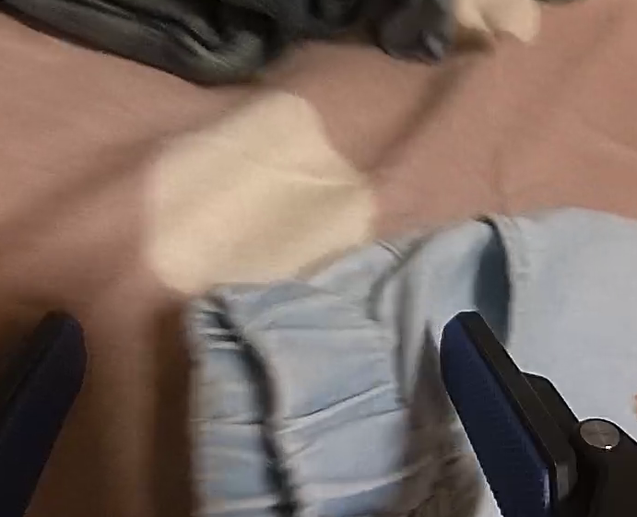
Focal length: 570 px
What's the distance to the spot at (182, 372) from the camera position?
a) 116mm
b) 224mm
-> a
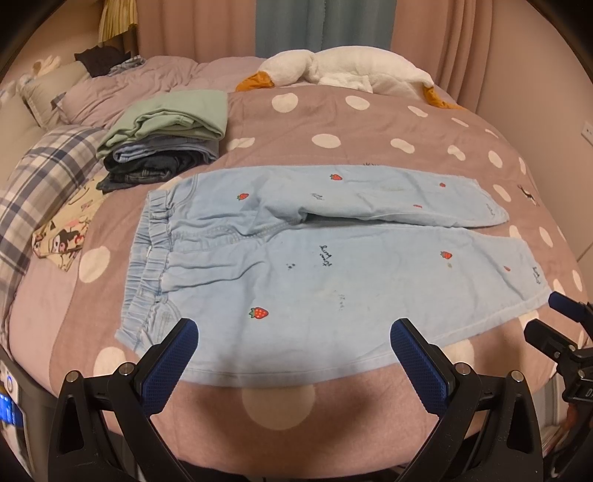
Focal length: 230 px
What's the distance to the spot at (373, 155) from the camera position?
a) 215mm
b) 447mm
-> b
